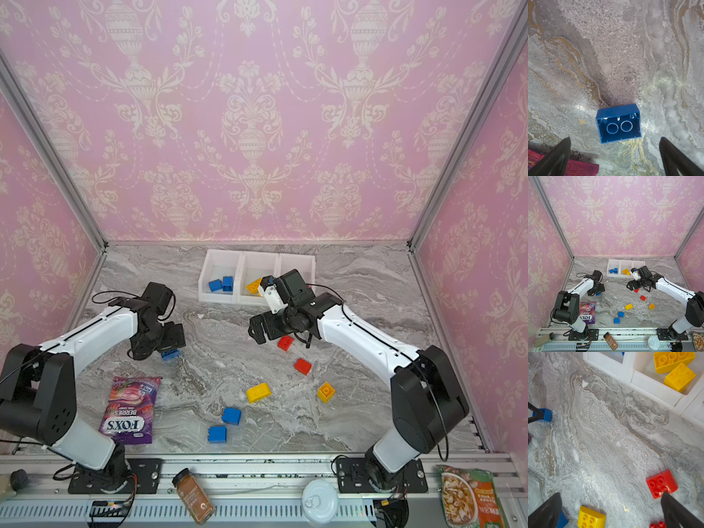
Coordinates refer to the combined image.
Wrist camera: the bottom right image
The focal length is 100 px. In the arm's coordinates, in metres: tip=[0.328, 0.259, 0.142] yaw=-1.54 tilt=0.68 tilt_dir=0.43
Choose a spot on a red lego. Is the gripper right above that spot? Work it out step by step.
Red lego: at (661, 484)
Going straight down, the gripper lands at: (627, 474)
Gap right in the image: about 0.062 m
Gap up in the image: about -0.010 m
Image right, in the arm's axes = (cos(yaw), sin(yaw)) = (cos(-1.54), sin(-1.54)) = (0.031, -1.000)
Image up, in the arm's axes = (-sin(yaw), cos(yaw)) = (1.000, 0.031)
Move = gap right * image right + gap up * image up = 0.062 * (0.031, -1.000) + (-0.010) * (1.000, 0.031) = (-0.008, -0.062) m
Target = tip + move = (0.328, 0.259) + (-0.008, -0.062) = (0.320, 0.197) m
Distance to move = sqrt((-0.008)^2 + (-0.062)^2) = 0.063 m
Lined up (within 0.02 m)? 0.063 >= 0.02, so no
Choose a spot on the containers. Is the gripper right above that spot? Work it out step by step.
Containers: at (655, 389)
Going straight down, the gripper lands at: (627, 474)
Gap right in the image: about 0.059 m
Gap up in the image: about 0.141 m
Image right, in the arm's axes = (cos(yaw), sin(yaw)) = (cos(-1.54), sin(-1.54)) = (0.031, -1.000)
Image up, in the arm's axes = (-sin(yaw), cos(yaw)) = (1.000, 0.031)
Move = gap right * image right + gap up * image up = 0.059 * (0.031, -1.000) + 0.141 * (1.000, 0.031) = (0.143, -0.055) m
Target = tip + move = (0.328, 0.259) + (0.143, -0.055) = (0.471, 0.204) m
Distance to move = sqrt(0.143^2 + (-0.055)^2) = 0.153 m
Lined up (within 0.02 m)? 0.153 >= 0.02, so no
